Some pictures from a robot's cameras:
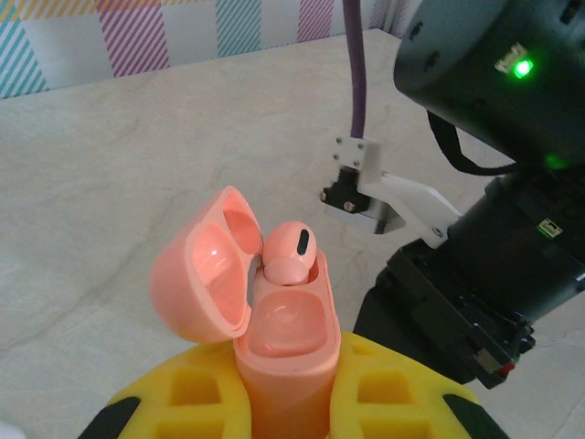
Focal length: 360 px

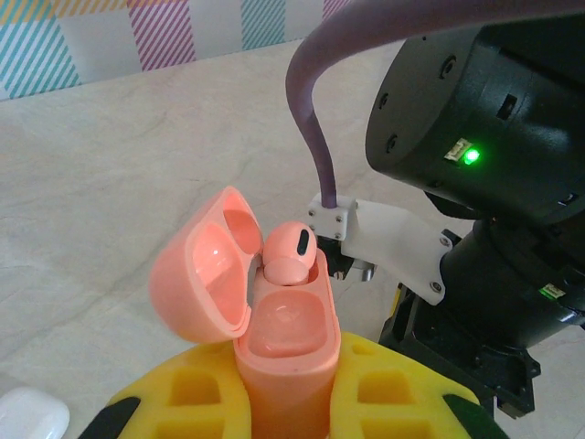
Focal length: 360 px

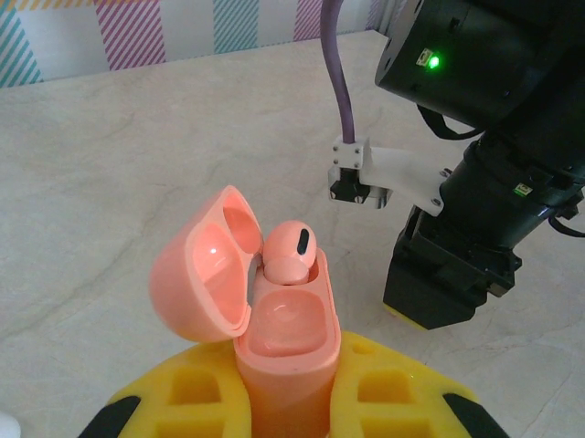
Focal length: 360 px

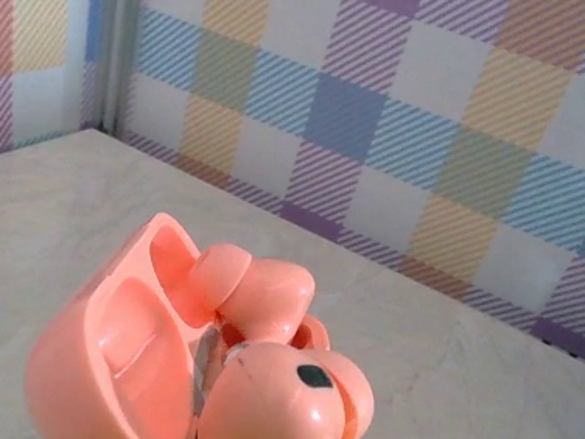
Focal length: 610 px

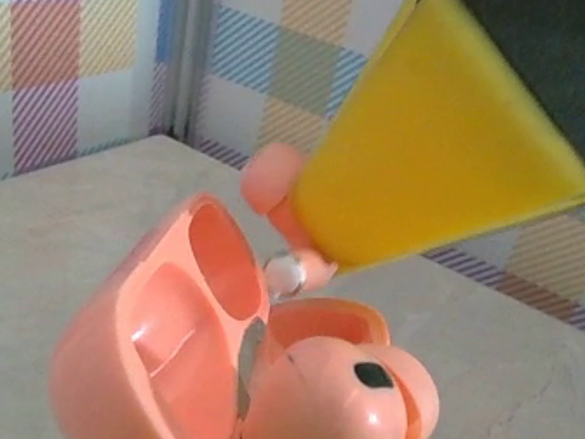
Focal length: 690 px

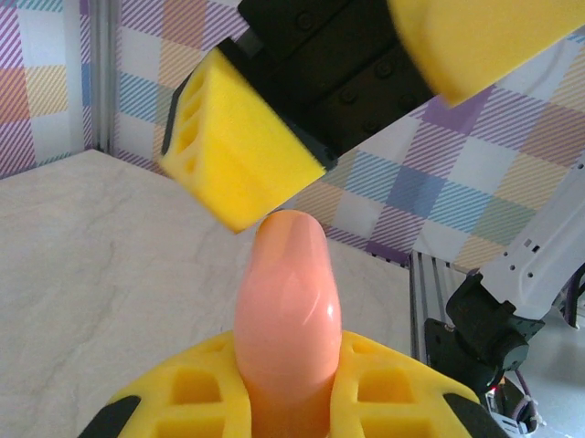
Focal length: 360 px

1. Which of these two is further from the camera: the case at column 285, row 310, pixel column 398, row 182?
pixel column 398, row 182
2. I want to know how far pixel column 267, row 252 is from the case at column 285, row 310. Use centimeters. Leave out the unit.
1.8
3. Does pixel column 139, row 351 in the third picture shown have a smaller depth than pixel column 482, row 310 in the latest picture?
yes
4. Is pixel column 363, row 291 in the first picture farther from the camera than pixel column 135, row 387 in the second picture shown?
yes
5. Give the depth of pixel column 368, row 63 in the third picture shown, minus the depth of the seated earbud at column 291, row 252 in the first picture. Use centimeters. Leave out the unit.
56.1
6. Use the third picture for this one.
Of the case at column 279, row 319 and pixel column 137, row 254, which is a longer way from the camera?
pixel column 137, row 254
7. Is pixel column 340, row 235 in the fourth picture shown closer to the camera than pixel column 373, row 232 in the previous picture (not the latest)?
no
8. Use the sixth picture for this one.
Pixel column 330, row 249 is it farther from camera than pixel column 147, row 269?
yes
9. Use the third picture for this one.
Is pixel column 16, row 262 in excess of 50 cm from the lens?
no
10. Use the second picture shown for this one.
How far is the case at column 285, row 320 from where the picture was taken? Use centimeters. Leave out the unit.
7.7
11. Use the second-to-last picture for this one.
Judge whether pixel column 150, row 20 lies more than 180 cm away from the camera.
no
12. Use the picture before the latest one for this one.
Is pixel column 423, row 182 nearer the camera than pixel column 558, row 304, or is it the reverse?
pixel column 423, row 182
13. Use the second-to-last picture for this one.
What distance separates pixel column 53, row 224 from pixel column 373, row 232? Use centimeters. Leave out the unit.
59.8
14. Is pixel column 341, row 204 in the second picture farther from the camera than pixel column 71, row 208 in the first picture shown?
no
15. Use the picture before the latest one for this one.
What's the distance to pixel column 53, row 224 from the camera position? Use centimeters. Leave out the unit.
64.8
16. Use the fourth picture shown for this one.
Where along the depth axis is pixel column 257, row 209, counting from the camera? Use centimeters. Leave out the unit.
75.5
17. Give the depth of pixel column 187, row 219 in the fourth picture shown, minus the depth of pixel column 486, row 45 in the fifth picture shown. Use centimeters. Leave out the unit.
59.8
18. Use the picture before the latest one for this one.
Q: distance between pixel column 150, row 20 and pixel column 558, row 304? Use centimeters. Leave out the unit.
58.1
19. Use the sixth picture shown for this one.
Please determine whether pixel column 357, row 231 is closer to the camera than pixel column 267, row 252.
no
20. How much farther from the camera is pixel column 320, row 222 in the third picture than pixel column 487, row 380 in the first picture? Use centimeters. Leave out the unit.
21.6
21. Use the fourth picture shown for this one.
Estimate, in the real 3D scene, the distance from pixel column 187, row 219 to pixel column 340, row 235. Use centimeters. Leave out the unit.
22.3
